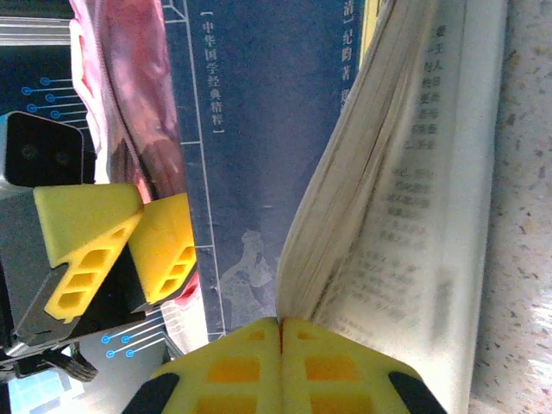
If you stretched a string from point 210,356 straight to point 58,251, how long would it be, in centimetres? My estimate is 8.5 cm.
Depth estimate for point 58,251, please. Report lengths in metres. The camera is 0.121 m from point 58,251.
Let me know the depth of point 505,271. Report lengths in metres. 0.111 m, roughly.
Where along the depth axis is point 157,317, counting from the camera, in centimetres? Roughly 83.8 cm from the viewpoint.
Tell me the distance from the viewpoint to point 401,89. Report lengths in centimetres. Looks like 11.1 cm.
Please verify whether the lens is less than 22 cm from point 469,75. yes
